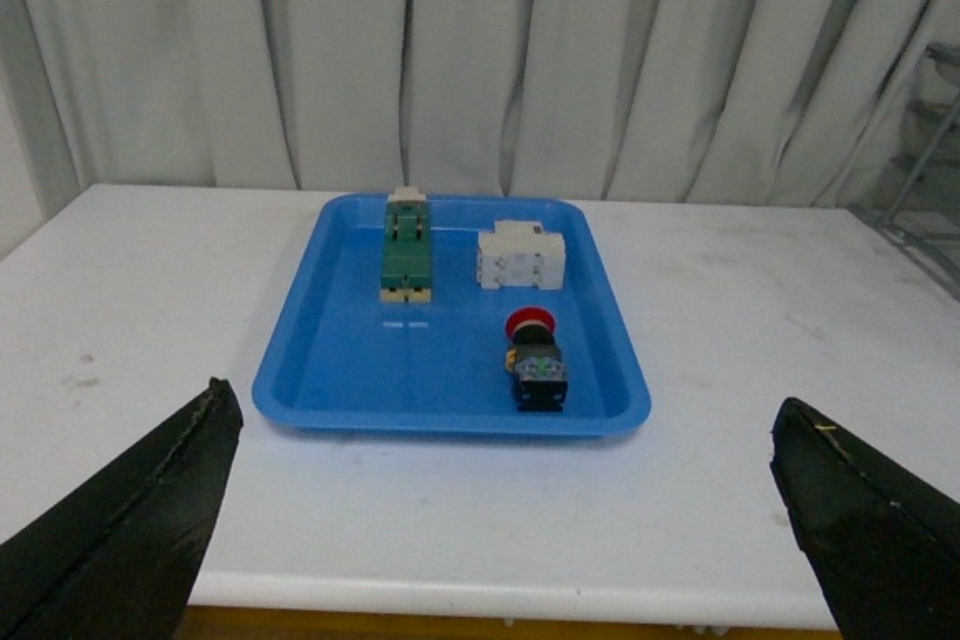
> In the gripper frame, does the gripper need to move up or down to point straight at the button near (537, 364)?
In gripper coordinates, pointing straight at the button near (537, 364) requires the gripper to move down.
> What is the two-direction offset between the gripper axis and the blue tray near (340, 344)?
The gripper should go 8.4 cm to the left and 25.5 cm down.
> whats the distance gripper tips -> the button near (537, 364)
That's about 36.5 cm.
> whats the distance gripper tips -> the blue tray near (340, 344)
That's about 43.2 cm.
